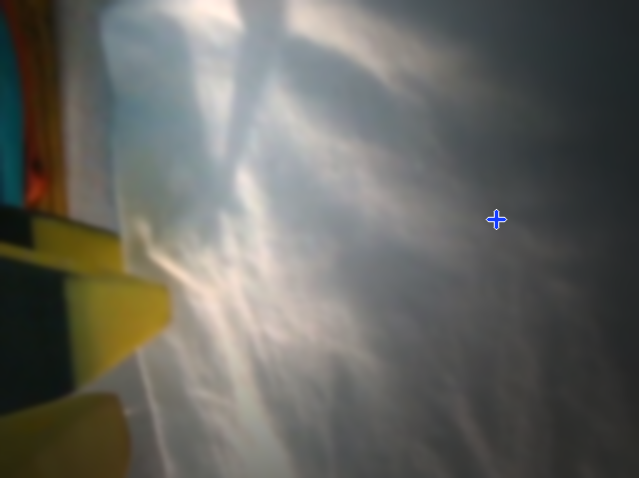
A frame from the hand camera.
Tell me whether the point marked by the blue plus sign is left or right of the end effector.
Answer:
Right.
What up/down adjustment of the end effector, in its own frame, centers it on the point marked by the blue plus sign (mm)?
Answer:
6 millimeters up.
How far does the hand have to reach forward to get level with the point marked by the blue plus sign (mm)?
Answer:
60 millimeters.
